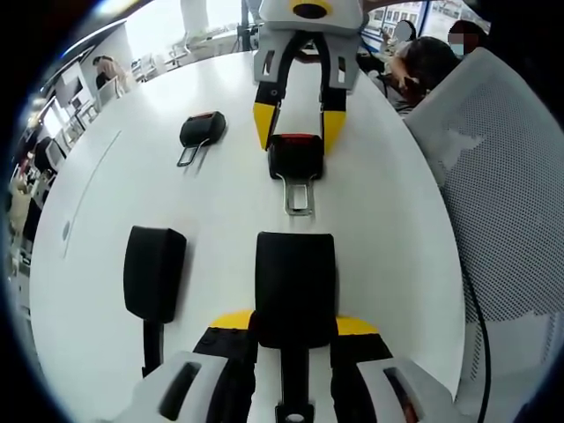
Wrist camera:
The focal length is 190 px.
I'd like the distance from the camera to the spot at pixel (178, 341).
4.3 inches
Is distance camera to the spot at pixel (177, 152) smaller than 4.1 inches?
Nope
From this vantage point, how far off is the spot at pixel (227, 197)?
6.4 inches
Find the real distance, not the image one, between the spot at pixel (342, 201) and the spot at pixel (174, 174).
7.1 inches
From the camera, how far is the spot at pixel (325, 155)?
7.2 inches
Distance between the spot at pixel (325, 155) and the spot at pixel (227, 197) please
4.2 inches
